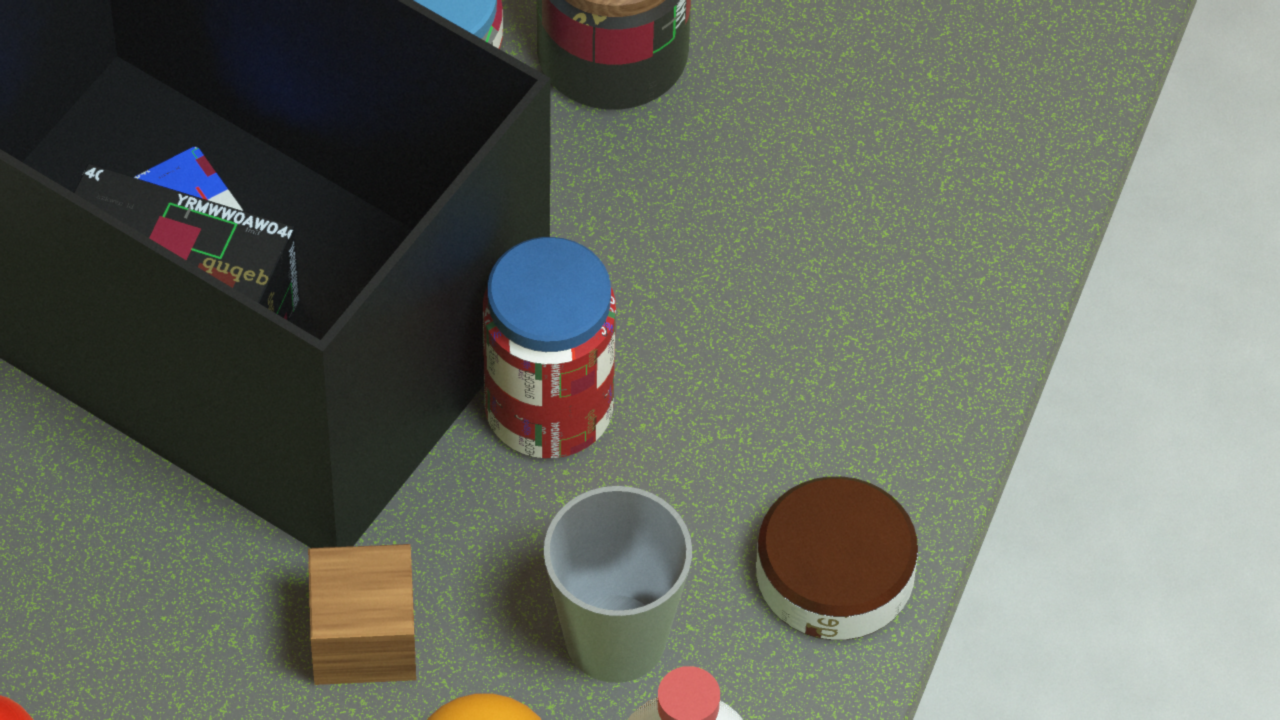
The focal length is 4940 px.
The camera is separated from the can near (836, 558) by 2.61 m.
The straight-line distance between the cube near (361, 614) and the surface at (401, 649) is 0.03 m.
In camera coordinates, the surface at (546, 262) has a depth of 2.60 m.
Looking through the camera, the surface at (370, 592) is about 2.58 m away.
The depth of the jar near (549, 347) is 2.58 m.
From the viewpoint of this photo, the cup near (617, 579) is 2.62 m away.
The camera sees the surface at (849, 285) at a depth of 2.74 m.
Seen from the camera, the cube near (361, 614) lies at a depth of 2.57 m.
